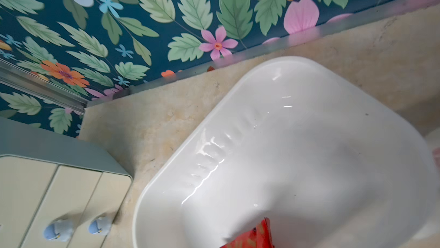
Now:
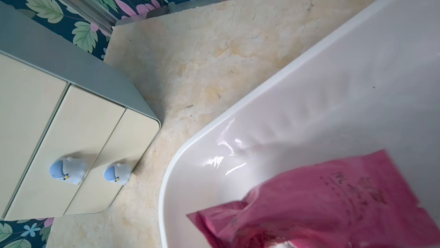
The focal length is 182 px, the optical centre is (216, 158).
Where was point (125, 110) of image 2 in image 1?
[101, 174]
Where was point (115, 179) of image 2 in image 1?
[98, 230]
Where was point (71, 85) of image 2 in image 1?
[60, 165]
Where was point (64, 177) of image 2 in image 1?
[56, 237]
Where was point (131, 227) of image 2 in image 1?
out of view
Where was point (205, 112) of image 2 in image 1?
[164, 162]
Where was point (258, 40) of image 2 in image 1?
[191, 108]
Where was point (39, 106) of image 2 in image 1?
[37, 185]
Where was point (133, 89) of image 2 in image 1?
[107, 155]
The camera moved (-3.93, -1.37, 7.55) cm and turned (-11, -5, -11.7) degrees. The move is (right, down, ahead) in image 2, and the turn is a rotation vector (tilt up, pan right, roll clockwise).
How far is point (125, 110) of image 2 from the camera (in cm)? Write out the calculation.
Same point in image 1: (101, 174)
Lens distortion: small
With the camera's turn undone = (101, 174) rotated by (11, 5, 11.7) degrees = (123, 118)
Parallax in y = 118 − 110 = 8 px, too small to triangulate
Depth ≈ 20.6 cm
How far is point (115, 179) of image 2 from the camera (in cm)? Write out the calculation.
Same point in image 1: (98, 230)
Lens distortion: small, but non-square pixels can throw off triangulation
Depth ≈ 23.6 cm
